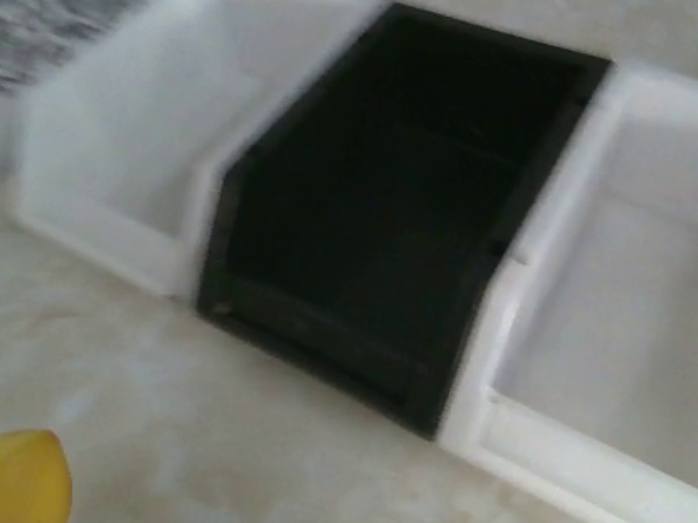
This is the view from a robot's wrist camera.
For the black plastic bin at (x=370, y=214) to get to the white bin at (x=692, y=295), it must be dragged across the image to the right.
The vertical direction in the picture that takes the black plastic bin at (x=370, y=214) to the white bin at (x=692, y=295) is down.
